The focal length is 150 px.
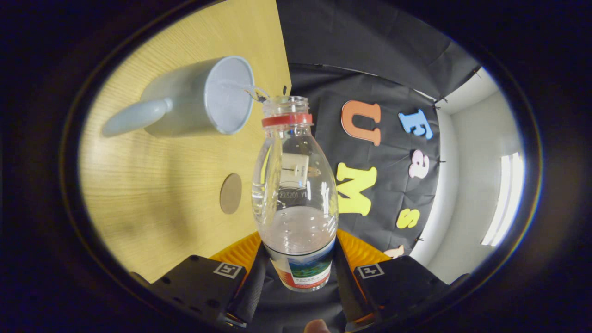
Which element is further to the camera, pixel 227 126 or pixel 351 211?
pixel 351 211

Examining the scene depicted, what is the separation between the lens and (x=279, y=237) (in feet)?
0.304

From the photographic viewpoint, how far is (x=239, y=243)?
0.107 meters

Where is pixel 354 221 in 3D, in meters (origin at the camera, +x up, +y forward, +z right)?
(-0.372, 0.912, 0.361)

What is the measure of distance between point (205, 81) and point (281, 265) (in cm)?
17.3

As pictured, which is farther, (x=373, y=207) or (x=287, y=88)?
(x=373, y=207)

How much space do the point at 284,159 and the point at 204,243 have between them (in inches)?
12.35

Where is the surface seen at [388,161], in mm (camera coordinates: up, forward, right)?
(88, 924, 612)

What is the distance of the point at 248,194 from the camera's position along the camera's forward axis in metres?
0.449

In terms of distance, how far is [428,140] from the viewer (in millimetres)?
971

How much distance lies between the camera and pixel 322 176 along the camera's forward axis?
0.092 metres

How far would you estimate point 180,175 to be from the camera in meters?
0.199

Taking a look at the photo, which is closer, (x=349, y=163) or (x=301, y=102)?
(x=301, y=102)

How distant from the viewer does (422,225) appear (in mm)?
1011

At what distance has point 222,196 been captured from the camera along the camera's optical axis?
32.4 centimetres

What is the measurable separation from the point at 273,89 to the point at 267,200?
626 millimetres

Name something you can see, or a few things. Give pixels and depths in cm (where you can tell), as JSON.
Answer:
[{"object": "white wall", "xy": [467, 184]}, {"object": "round brown coaster", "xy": [230, 194], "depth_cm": 35.7}, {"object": "pale grey mug", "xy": [199, 97], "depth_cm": 8.1}, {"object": "clear plastic bottle", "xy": [296, 194]}, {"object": "wooden table", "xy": [152, 194]}]

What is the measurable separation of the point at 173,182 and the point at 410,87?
1.648 m
